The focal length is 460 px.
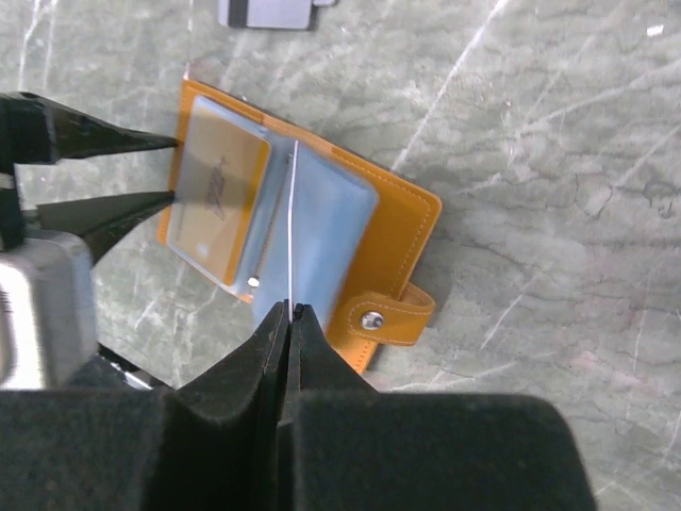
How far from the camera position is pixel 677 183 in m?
0.164

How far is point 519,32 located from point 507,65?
12 millimetres

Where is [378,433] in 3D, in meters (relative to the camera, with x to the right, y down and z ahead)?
(0.002, 0.012, 0.031)

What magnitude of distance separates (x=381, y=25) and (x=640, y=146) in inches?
4.35

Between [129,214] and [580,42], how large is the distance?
0.686ft

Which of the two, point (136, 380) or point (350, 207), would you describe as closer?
point (350, 207)

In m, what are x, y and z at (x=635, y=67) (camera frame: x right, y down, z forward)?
(0.100, -0.064, 0.162)

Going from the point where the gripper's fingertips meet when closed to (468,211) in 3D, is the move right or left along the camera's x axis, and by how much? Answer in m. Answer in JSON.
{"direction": "right", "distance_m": 0.069}

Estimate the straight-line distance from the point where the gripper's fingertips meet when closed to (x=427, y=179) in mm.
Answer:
92

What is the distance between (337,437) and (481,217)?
0.178 meters

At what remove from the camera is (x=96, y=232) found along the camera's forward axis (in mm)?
205

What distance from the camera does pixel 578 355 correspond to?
19.2 cm

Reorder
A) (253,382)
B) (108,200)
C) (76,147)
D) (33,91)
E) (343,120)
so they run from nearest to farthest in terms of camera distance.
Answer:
(253,382) → (76,147) → (343,120) → (108,200) → (33,91)

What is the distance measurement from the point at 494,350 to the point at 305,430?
192 mm

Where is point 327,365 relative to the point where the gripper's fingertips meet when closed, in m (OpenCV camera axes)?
(0.013, 0.004, -0.057)

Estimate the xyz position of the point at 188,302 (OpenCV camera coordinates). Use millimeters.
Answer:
(-99, 31, 295)

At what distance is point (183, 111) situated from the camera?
0.831ft

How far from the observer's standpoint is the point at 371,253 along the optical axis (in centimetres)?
20.0

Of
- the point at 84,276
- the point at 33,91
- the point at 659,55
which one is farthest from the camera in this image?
the point at 33,91

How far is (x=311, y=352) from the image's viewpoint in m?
0.098

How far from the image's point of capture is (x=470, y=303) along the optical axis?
0.682ft

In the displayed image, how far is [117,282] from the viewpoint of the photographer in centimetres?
32.7

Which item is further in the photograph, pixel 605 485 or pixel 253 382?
pixel 605 485

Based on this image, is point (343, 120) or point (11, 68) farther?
point (11, 68)

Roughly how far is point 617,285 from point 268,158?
0.157 metres

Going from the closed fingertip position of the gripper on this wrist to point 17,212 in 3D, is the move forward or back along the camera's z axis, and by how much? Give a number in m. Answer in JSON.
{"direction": "back", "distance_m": 0.038}

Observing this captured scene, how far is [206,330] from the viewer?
0.293 metres
